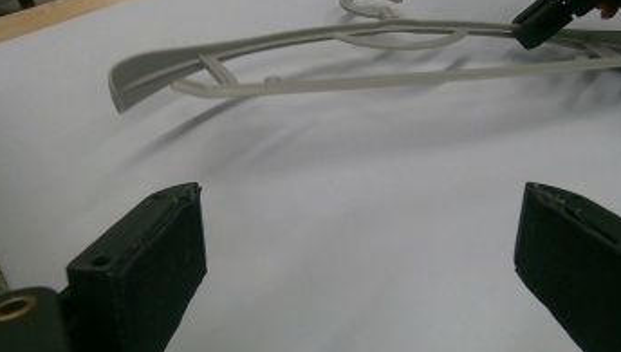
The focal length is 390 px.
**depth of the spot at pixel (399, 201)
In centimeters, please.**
24.1 cm

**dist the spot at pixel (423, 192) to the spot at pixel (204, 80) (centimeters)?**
19.0 cm

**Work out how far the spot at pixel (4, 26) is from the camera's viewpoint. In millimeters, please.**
386 mm

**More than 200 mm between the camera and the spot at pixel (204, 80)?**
yes

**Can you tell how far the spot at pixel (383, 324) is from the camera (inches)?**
7.6 in

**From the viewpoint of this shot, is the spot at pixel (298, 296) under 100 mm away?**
no

